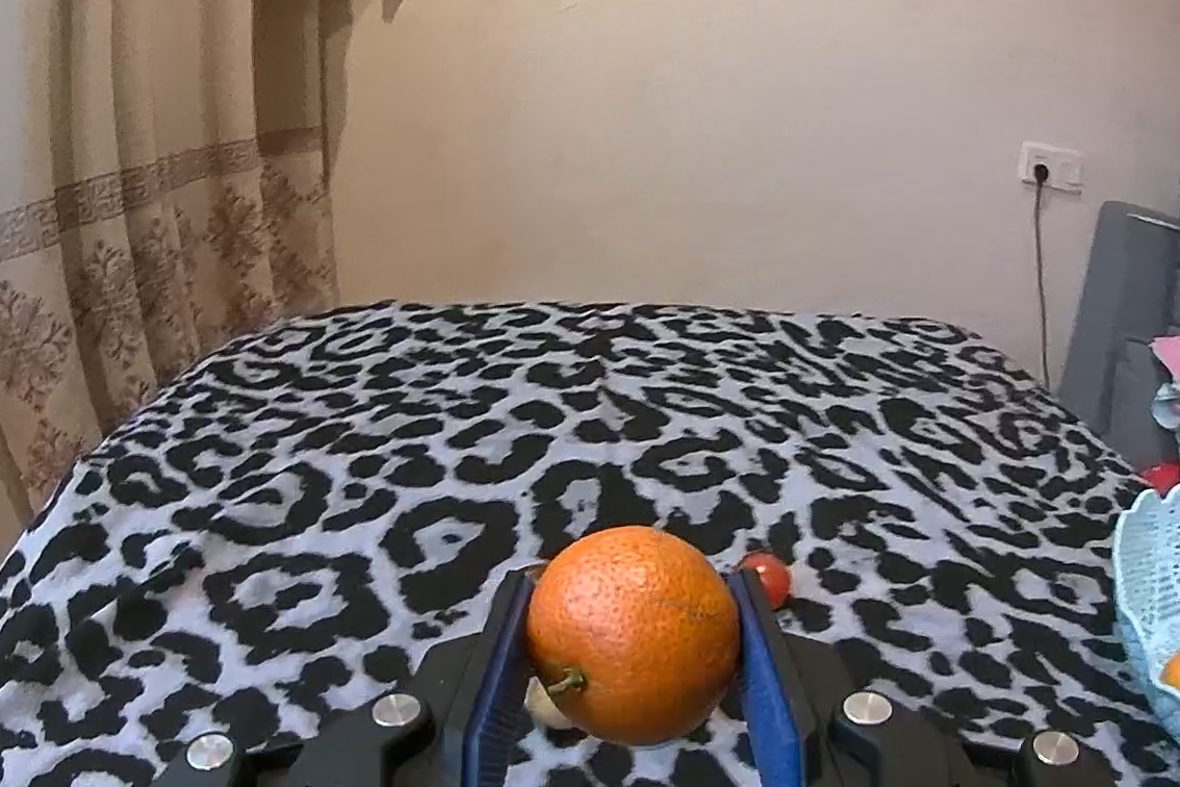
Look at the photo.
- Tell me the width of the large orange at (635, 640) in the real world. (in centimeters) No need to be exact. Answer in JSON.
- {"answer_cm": 3}
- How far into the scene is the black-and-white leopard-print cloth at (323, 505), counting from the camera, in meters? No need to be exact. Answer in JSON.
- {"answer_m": 0.32}
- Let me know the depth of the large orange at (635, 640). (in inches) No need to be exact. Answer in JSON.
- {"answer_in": 4}
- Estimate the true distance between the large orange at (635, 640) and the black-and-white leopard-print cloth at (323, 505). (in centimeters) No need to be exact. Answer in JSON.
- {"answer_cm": 28}
